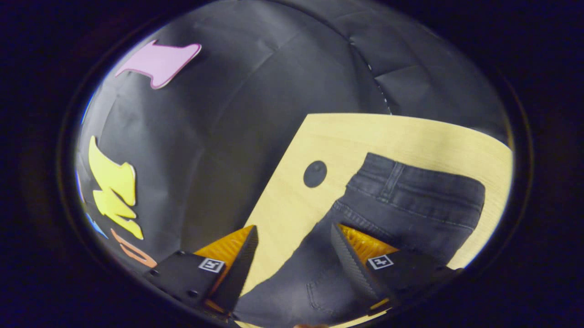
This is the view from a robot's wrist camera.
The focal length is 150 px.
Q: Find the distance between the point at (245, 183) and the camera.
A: Roughly 38.9 centimetres.
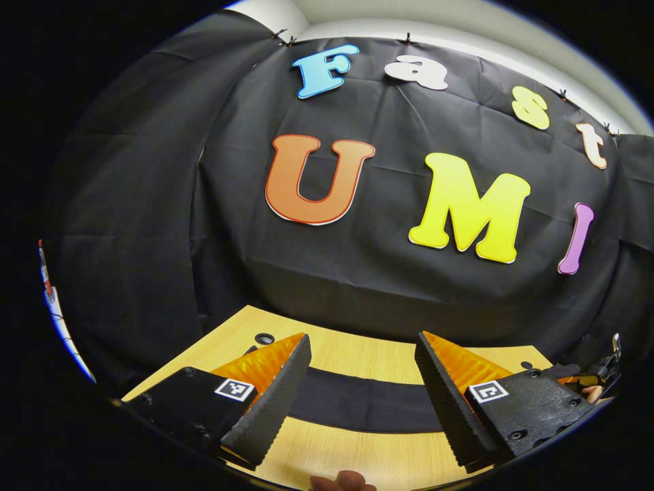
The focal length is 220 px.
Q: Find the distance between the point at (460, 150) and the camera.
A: Roughly 47.7 centimetres.
